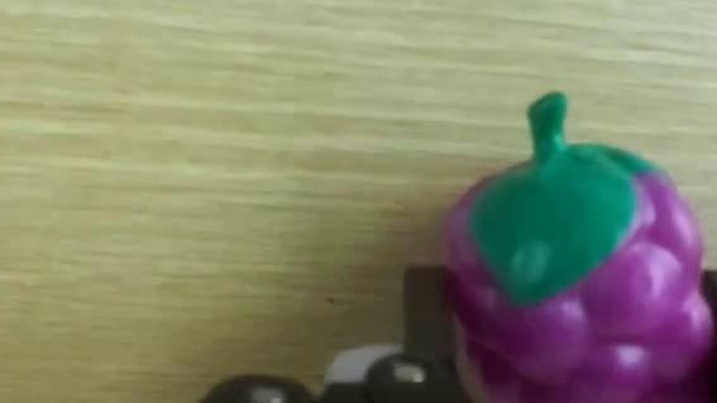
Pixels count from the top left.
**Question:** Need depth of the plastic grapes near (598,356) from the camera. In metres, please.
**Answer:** about 0.137 m

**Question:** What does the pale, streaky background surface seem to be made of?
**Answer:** It seems to be made of wood or a wood-look laminate.

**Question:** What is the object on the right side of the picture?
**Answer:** A toy bunch of grapes

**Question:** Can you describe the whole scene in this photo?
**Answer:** A shiny toy fruit in purple and green sits toward the right, in front of a pale surface with a wood-like grain. Some dark, rounded parts and a small whitish piece show along the bottom edge. The picture is slightly blurry.

